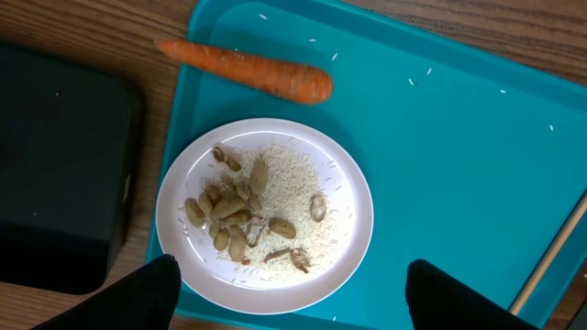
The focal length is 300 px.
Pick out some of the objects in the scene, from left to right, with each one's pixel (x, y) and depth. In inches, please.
1. black box: [70, 130], 9.5 in
2. white plate: [222, 283], 11.2 in
3. white rice: [293, 181], 10.1 in
4. orange carrot: [303, 83], 8.6 in
5. blue tray: [472, 161], 10.8 in
6. wooden stick: [526, 291], 12.5 in

